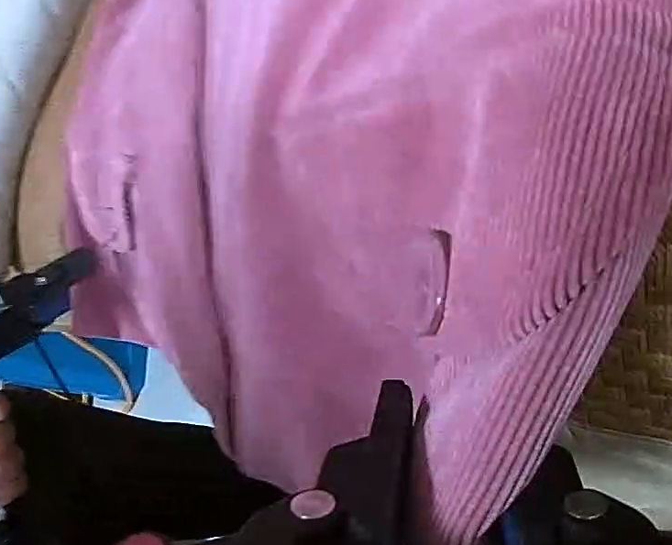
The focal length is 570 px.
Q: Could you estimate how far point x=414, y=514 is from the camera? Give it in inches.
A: Around 3.5 in.
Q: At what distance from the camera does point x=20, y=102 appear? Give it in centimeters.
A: Around 59.0 cm.
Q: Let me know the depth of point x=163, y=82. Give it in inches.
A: Around 9.2 in.
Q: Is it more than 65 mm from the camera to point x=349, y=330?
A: Yes.
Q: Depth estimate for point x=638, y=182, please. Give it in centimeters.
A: Around 7.4 cm.
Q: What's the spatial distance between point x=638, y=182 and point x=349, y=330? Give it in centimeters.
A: Around 8.7 cm.
